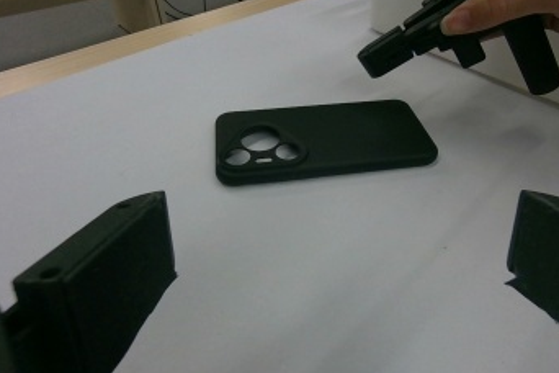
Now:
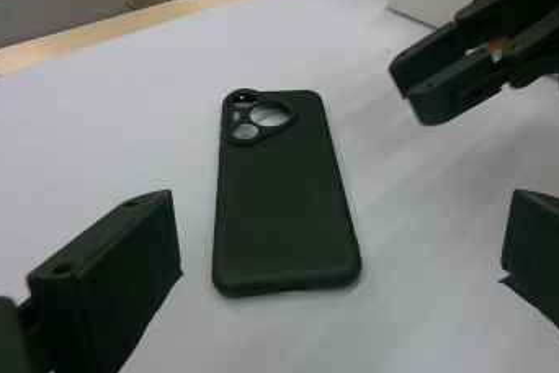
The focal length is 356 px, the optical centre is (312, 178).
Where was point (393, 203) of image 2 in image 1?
[384, 222]
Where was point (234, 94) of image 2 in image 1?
[225, 117]
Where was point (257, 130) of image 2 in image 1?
[249, 155]
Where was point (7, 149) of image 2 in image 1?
out of view
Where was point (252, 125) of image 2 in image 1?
[243, 150]
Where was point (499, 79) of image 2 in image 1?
moved
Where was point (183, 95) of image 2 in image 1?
[175, 118]
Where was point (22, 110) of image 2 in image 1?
[12, 136]
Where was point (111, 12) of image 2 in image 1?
[105, 34]
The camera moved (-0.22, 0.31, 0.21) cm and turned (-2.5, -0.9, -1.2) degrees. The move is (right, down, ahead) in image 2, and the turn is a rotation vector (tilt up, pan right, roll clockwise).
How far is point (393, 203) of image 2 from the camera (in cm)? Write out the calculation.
In image 1: (384, 222)
Lens distortion: small
With the camera's turn undone = (384, 222) rotated by (2.5, 0.9, 1.2) degrees = (389, 208)
Parallax in y = 208 - 203 = 5 px, too small to triangulate
Depth by eye ≈ 22.6 cm
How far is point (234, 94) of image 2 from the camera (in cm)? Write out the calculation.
In image 1: (225, 117)
Lens distortion: small
With the camera's turn undone = (225, 117) rotated by (2.5, 0.9, 1.2) degrees = (232, 99)
Parallax in y = 99 - 94 = 5 px, too small to triangulate
Depth by eye ≈ 28.3 cm
